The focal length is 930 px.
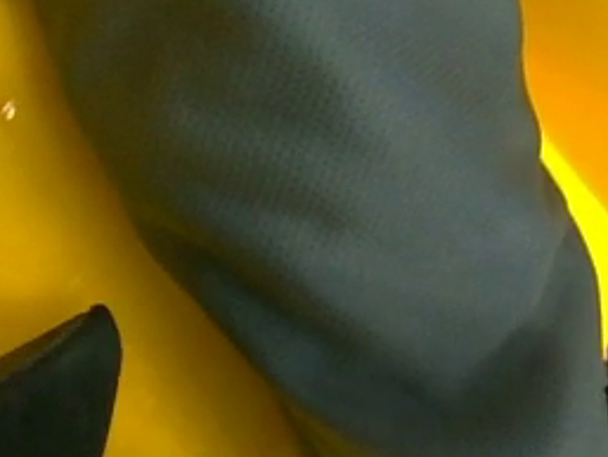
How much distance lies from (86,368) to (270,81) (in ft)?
0.16

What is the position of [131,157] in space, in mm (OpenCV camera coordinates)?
(-27, -11, 149)

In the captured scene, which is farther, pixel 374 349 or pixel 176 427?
pixel 176 427

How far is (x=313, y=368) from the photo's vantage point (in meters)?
0.16

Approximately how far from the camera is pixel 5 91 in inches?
6.13

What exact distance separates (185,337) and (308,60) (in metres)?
0.07

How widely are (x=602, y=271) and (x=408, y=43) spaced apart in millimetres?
118

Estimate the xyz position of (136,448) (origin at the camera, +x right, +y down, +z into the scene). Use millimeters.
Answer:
(-30, 40, 170)

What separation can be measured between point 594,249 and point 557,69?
0.05 meters

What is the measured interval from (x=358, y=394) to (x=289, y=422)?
0.094 ft

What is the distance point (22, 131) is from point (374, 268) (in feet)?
0.20

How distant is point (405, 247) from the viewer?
0.480ft

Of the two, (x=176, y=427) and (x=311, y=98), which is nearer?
(x=311, y=98)

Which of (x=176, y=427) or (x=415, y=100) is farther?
(x=176, y=427)

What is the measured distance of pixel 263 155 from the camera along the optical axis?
0.459 feet

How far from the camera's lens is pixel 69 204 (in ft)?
0.53

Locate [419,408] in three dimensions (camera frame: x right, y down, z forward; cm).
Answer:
(2.0, 3.1, 15.8)

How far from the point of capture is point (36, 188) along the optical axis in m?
0.16

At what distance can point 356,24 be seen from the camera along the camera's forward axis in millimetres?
134

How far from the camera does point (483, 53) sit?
0.15 m

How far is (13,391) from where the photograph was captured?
0.370ft
